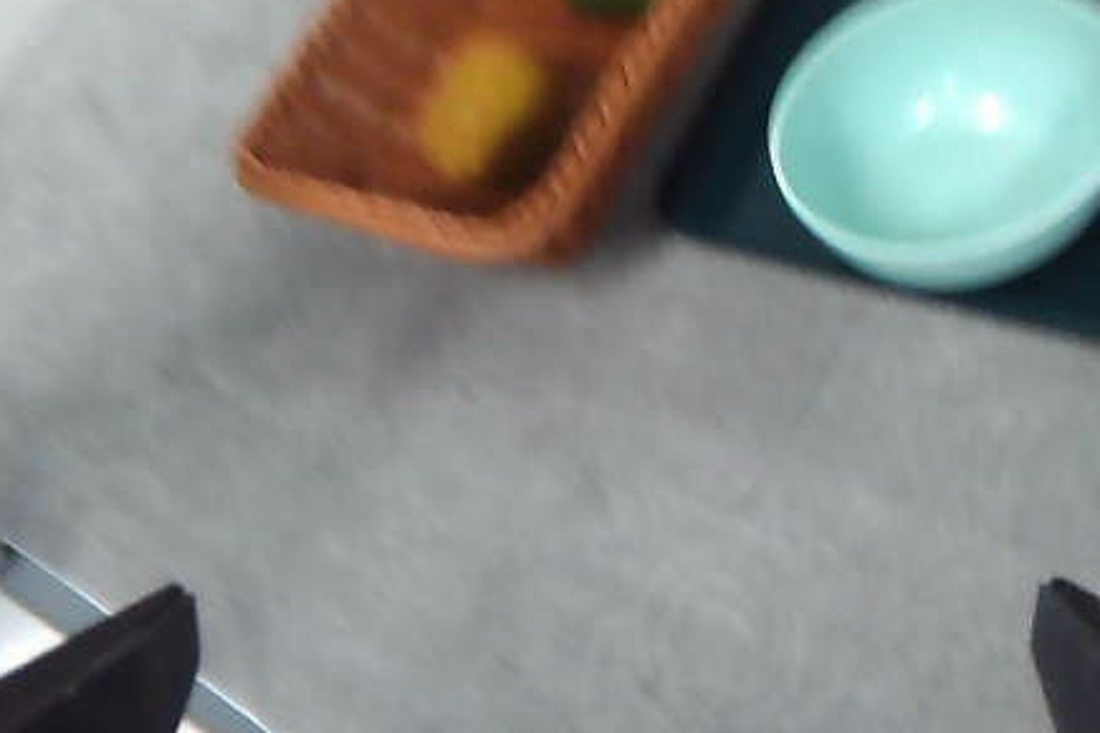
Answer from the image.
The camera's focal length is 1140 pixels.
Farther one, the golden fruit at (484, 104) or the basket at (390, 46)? Between the golden fruit at (484, 104) and the basket at (390, 46), the object deeper in the scene is the basket.
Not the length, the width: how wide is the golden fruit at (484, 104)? The estimated width of the golden fruit at (484, 104) is 6.3 centimetres.
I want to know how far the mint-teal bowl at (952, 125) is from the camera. The mint-teal bowl at (952, 125) is at a depth of 43.8 centimetres.
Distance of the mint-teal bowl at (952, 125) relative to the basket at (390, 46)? As the crow flies, the basket at (390, 46) to the mint-teal bowl at (952, 125) is 27.9 centimetres.
